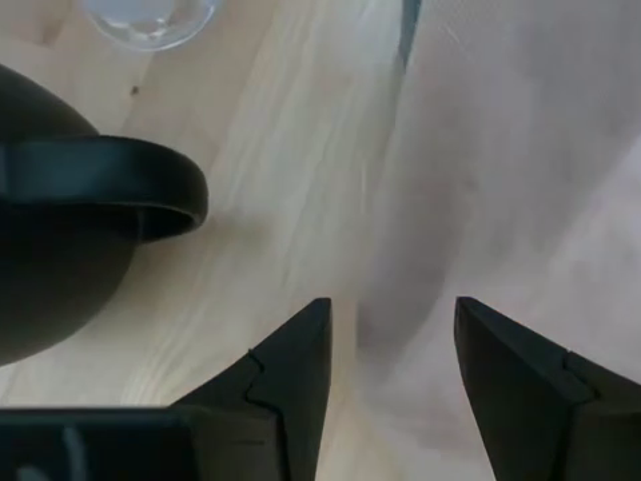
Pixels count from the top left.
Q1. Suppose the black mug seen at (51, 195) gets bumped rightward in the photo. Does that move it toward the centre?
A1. Yes.

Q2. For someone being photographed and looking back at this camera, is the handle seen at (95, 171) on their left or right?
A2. Right.

